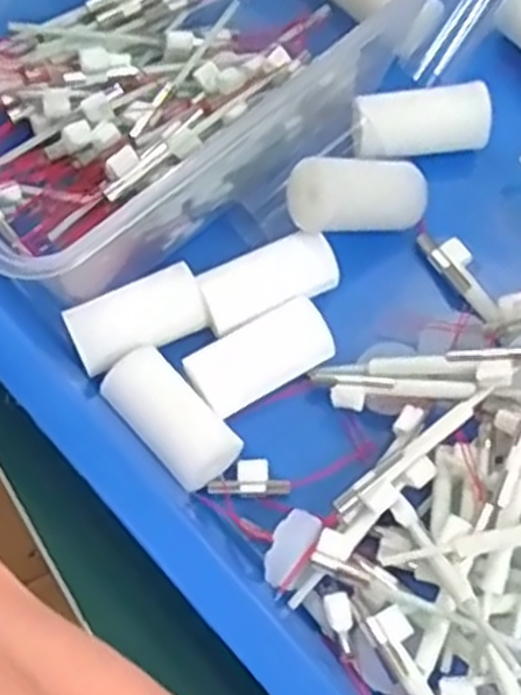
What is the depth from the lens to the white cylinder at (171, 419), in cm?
26.1
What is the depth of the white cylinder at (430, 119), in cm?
28.9
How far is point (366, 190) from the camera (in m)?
0.263
